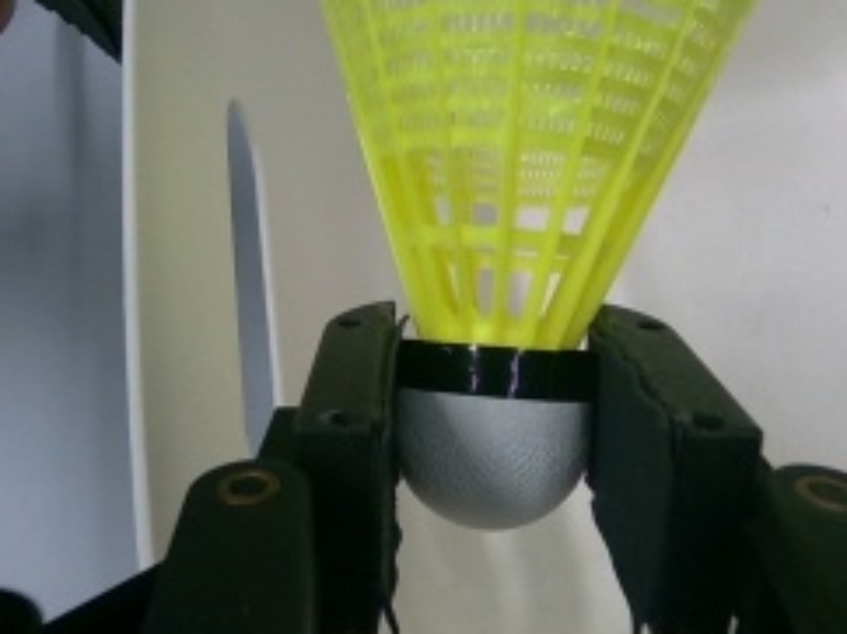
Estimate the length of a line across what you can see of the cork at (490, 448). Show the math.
True span ≈ 1.5 cm
Edges: (484, 528), (495, 399)
Span in pixels = √((495 - 484)² + (528 - 399)²) = 129 px
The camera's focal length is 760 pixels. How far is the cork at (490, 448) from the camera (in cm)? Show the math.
Distance from the camera = focal length × true span / span in pixels = 760 × 1.5 / 129 = 8.8 cm
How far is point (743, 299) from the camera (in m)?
0.239
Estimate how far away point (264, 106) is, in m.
0.178
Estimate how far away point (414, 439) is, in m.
0.089
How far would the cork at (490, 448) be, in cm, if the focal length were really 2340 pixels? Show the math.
Distance from the camera = focal length × true span / span in pixels = 2340 × 1.5 / 129 = 27.2 cm
